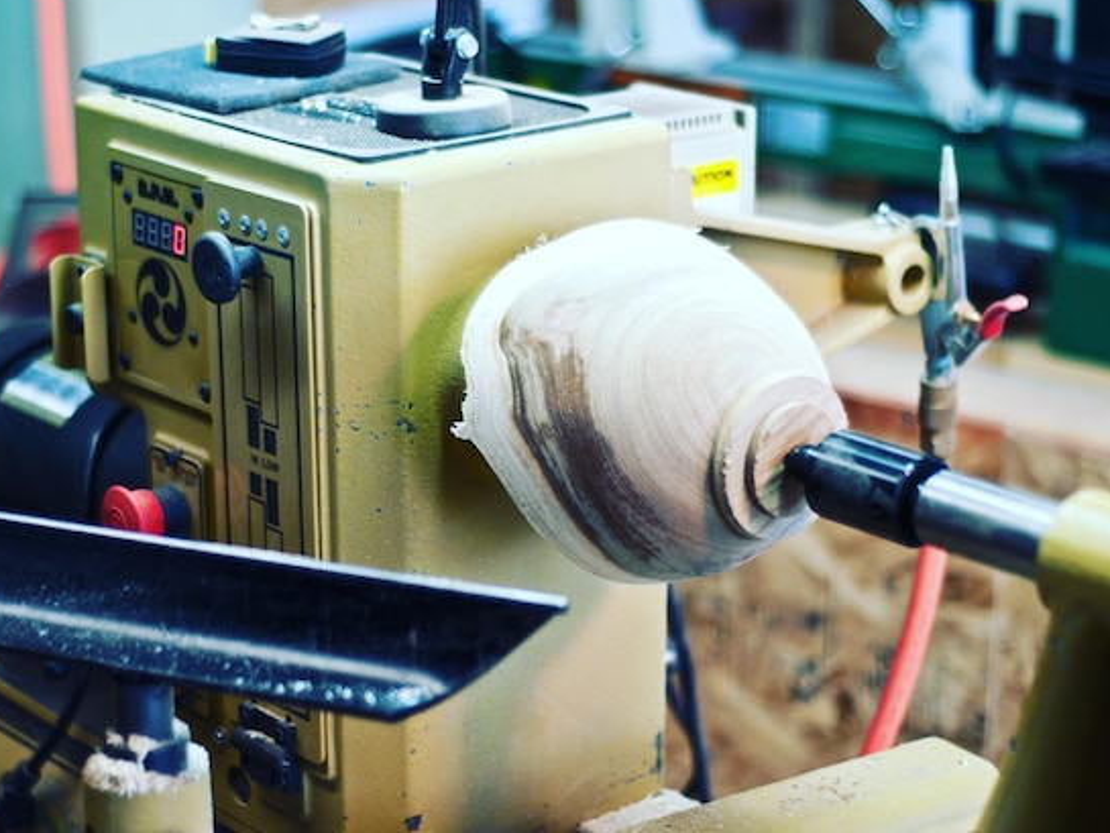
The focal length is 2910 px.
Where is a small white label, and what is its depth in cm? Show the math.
Location: (47, 392)
Edge pixels: (1, 390), (92, 394)
Size in the image = √((92 − 1)² + (394 − 390)²) = 91 px
Actual size ≈ 7.1 cm
Depth = focal length × actual size / size in the image = 2910 × 7.1 / 91 = 227.0 cm
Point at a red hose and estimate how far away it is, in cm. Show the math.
Location: (909, 650)
Edge pixels: (878, 750), (939, 548)
Size in the image = √((939 − 878)² + (750 − 548)²) = 211 px
Actual size ≈ 15.9 cm
Depth = focal length × actual size / size in the image = 2910 × 15.9 / 211 = 219.3 cm
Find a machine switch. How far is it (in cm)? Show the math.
Location: (145, 510)
Edge pixels: (102, 506), (188, 514)
Size in the image = √((188 − 102)² + (514 − 506)²) = 86 px
Actual size ≈ 6.1 cm
Depth = focal length × actual size / size in the image = 2910 × 6.1 / 86 = 206.4 cm
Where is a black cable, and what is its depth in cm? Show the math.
Location: (687, 701)
Edge pixels: (669, 585), (703, 801)
Size in the image = √((703 − 669)² + (801 − 585)²) = 219 px
Actual size ≈ 18.3 cm
Depth = focal length × actual size / size in the image = 2910 × 18.3 / 219 = 243.2 cm
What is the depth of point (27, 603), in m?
1.734
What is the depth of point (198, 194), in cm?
200.2
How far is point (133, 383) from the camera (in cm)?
213.4
